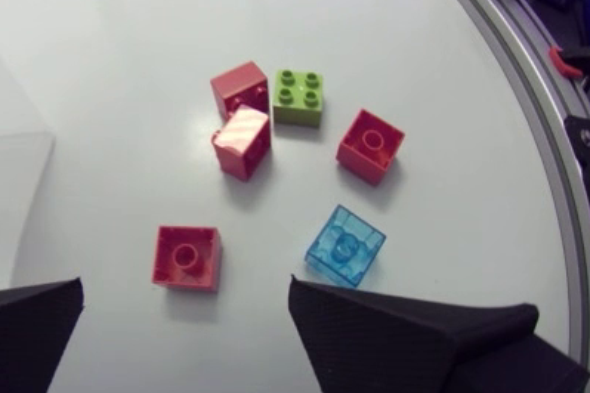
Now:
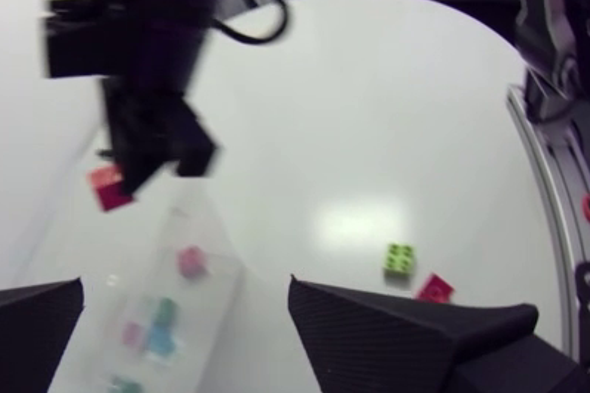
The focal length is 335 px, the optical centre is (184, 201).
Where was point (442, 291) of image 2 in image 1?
[383, 141]
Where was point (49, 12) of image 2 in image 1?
out of view
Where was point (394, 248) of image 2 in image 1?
[287, 82]
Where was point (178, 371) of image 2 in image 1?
out of view
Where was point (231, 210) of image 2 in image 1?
[46, 77]
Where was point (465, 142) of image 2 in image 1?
out of view
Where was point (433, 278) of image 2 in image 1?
[364, 121]
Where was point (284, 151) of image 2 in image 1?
[122, 1]
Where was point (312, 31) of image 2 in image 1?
out of view
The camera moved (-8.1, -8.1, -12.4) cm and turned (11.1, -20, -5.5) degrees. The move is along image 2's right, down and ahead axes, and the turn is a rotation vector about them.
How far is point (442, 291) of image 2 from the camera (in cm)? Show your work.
Match in image 1: (383, 141)
Lens distortion: too large to triangulate
Depth by eye ≈ 24.7 cm
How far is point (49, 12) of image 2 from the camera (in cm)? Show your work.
Match in image 1: out of view, so can't triangulate
Depth by eye ≈ 16.0 cm
